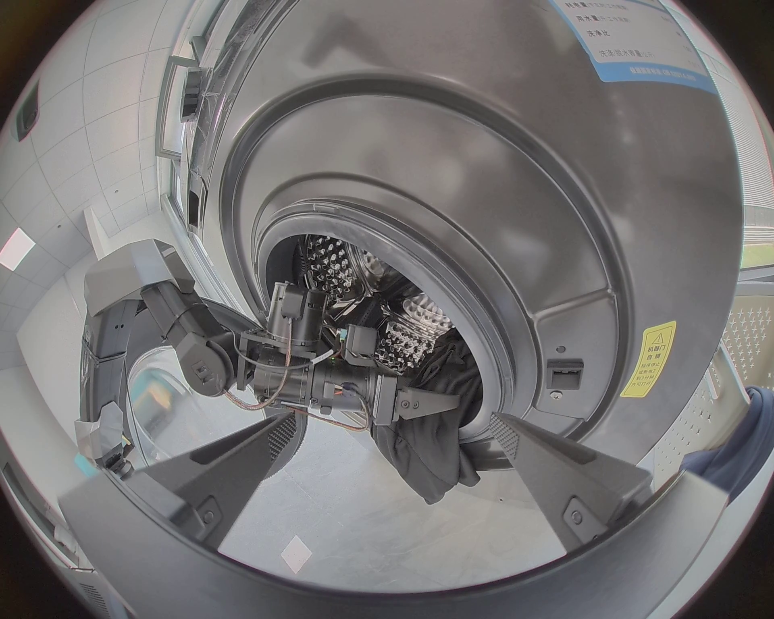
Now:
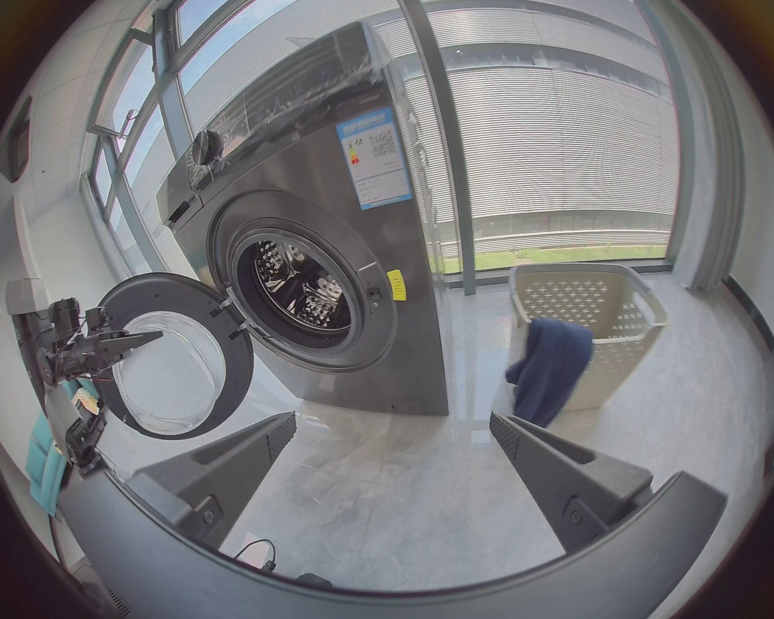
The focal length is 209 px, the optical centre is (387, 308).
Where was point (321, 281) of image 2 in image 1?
[406, 302]
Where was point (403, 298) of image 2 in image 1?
[641, 396]
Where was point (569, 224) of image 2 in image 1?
out of view
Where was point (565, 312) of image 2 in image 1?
out of view
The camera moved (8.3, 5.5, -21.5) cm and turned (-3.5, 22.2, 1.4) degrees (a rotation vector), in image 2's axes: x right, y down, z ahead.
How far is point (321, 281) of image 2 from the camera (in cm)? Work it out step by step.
In image 1: (406, 302)
Lens distortion: small
Corrected for the turn = (406, 302) rotated by (3.5, -22.2, -1.4) degrees = (323, 289)
Parallax in y = 289 - 281 = 8 px, too small to triangulate
Estimated depth ≈ 75.0 cm
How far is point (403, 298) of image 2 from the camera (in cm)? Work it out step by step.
In image 1: (641, 396)
Lens distortion: too large to triangulate
Estimated depth ≈ 33.0 cm
